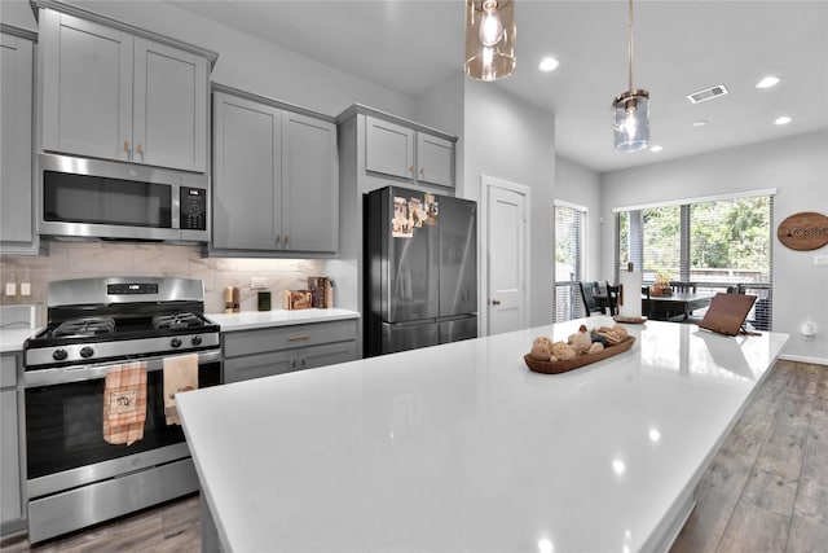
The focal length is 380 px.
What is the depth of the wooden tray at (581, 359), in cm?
121.8
